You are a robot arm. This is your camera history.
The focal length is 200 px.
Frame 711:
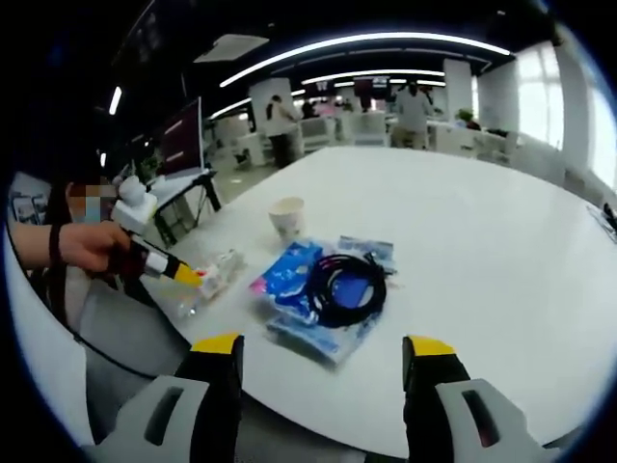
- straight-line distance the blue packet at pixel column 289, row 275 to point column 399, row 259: 187 mm.
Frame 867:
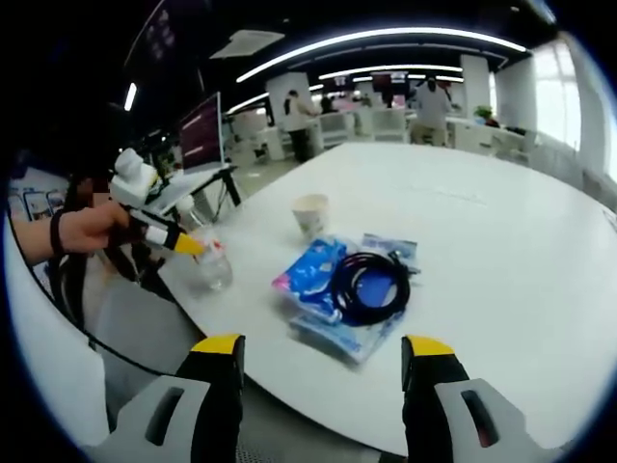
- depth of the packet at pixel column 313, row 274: 306 mm.
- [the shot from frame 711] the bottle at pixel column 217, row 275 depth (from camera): 314 mm.
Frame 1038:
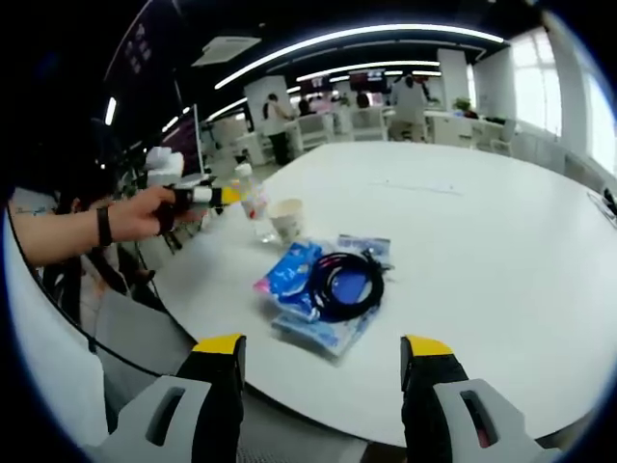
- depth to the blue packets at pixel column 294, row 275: 324 mm.
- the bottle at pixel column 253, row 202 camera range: 395 mm.
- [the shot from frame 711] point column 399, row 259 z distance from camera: 331 mm.
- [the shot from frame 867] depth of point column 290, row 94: 2641 mm.
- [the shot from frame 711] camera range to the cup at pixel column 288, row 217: 354 mm.
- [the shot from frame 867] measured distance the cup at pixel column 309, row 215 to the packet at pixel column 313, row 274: 107 mm.
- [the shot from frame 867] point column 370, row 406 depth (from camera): 159 mm.
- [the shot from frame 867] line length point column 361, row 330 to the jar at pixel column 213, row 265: 251 mm.
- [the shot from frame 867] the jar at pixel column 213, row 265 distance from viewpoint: 307 mm.
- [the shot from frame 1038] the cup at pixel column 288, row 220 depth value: 371 mm.
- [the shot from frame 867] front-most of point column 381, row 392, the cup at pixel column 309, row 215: Point column 381, row 392.
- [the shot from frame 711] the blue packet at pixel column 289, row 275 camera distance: 309 mm.
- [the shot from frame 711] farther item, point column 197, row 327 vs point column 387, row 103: Point column 387, row 103.
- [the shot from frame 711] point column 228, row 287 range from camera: 339 mm.
